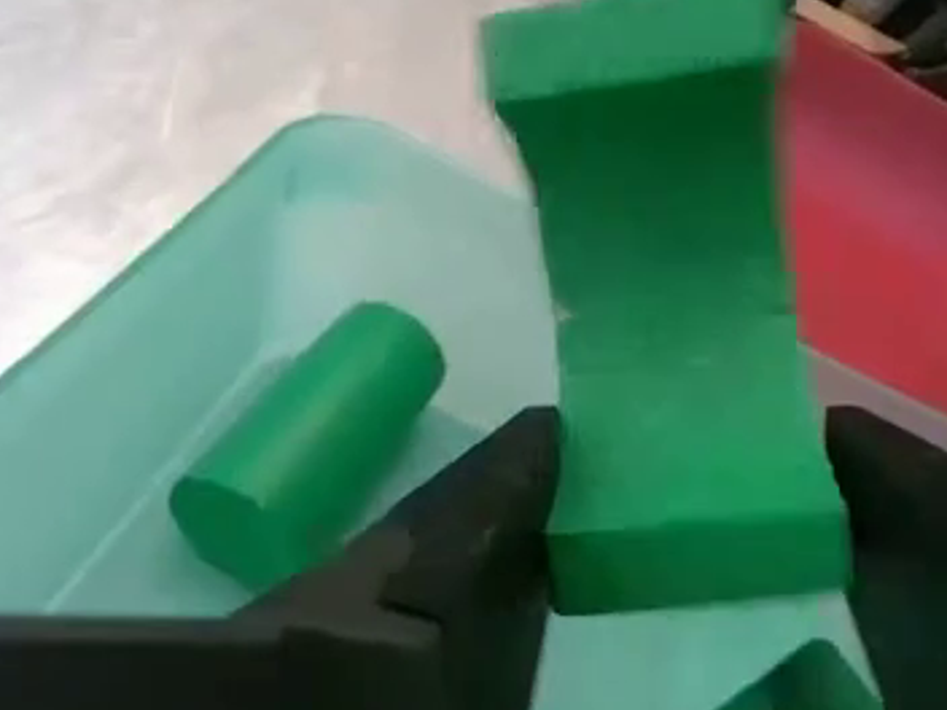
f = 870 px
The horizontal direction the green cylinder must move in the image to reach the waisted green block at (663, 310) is right.
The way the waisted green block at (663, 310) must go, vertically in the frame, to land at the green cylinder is down.
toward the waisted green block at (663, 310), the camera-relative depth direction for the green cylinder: closer
